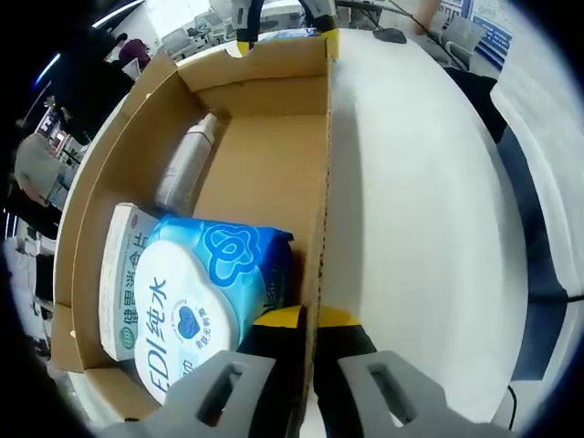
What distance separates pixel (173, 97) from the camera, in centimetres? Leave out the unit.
12.8
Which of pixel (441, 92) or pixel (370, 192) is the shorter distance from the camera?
pixel (370, 192)
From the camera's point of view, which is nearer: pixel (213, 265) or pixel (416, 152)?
pixel (213, 265)
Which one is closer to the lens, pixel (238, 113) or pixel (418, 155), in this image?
pixel (418, 155)
